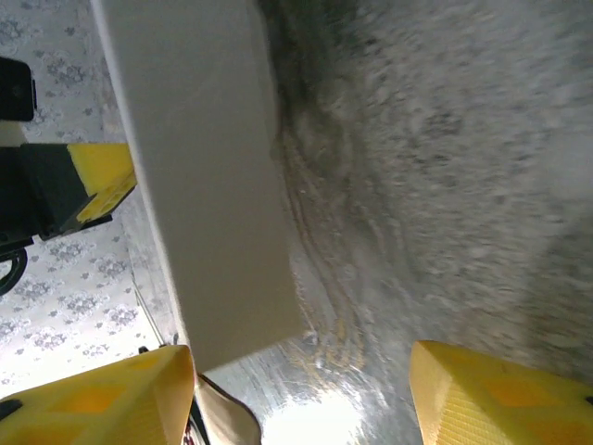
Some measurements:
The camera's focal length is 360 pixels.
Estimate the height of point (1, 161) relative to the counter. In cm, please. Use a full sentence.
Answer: Measured up from the counter, point (1, 161) is at 10.3 cm.
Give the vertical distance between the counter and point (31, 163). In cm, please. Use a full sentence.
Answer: Point (31, 163) is 8.8 cm above the counter.
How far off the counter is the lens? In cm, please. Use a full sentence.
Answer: The lens's height over the counter is 7.4 cm.
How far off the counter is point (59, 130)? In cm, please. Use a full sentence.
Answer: Point (59, 130) is 5.8 cm above the counter.
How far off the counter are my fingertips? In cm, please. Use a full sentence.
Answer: The tool tip's height over the counter is 3.4 cm.
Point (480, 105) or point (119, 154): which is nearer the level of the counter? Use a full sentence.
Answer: The one that's lower is point (480, 105).
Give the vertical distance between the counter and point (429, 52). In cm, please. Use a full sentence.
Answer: Measured up from the counter, point (429, 52) is at 0.0 cm.
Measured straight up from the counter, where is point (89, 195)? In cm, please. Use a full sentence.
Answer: Measured up from the counter, point (89, 195) is at 6.1 cm.
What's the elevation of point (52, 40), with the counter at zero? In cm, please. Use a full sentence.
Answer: Measured up from the counter, point (52, 40) is at 3.7 cm.
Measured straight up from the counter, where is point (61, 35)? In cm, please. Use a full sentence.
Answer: Measured up from the counter, point (61, 35) is at 2.4 cm.
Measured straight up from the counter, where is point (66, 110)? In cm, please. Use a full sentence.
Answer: Relative to the counter, the height of point (66, 110) is 4.2 cm.
